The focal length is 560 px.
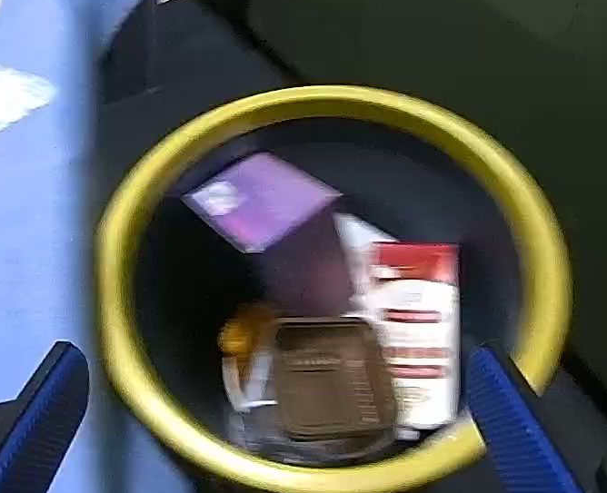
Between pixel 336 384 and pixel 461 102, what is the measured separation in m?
0.620

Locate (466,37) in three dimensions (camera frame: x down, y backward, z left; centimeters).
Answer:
(-28.6, -71.8, -23.0)

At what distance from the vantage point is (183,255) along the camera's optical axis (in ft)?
1.089

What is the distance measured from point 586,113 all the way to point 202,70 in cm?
100.0

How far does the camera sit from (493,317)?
0.994 feet

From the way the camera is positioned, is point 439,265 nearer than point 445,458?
No

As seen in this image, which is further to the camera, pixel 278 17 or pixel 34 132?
pixel 278 17

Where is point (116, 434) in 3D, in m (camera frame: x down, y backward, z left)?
(0.076, -0.205, 0.073)

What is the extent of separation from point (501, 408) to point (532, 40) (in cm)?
63.8

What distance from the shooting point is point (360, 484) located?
21.0cm

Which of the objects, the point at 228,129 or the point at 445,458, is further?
the point at 228,129

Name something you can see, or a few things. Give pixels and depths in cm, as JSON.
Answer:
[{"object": "red-and-white carton", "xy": [414, 327], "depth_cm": 33.0}, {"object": "purple packet", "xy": [260, 201], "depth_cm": 30.8}, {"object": "brown tray", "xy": [327, 383], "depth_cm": 30.6}]

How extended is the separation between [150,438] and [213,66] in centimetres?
125.7

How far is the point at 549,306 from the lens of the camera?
0.251 meters

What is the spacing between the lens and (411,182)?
0.350 meters

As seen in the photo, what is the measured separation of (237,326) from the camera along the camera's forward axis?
14.86 inches

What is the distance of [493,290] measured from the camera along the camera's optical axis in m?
0.310

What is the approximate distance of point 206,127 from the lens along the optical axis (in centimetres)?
31.9
